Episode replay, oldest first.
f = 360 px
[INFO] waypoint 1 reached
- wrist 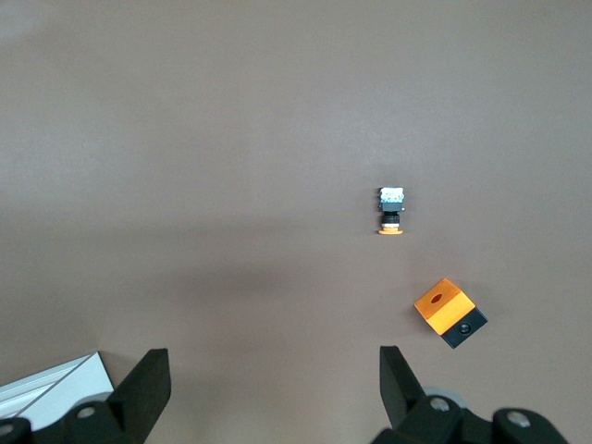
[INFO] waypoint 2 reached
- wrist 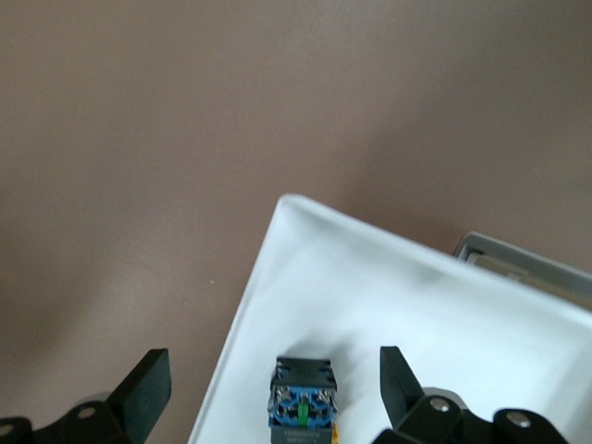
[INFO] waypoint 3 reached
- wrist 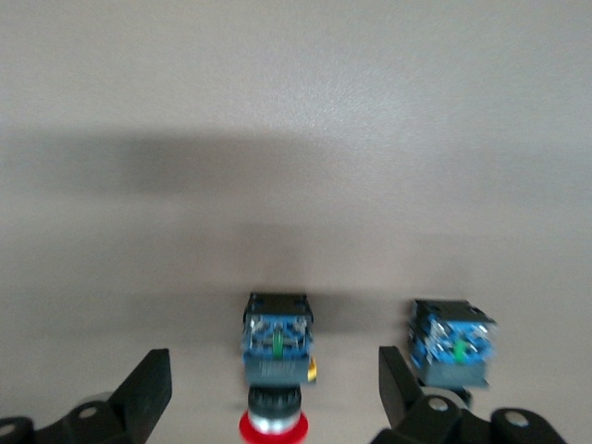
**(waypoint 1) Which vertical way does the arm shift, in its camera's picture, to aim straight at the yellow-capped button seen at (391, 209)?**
up

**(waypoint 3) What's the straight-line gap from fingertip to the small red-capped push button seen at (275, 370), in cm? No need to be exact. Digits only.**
2

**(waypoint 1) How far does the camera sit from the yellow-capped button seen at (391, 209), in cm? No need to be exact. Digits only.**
58

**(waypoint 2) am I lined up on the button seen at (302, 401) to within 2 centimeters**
No.

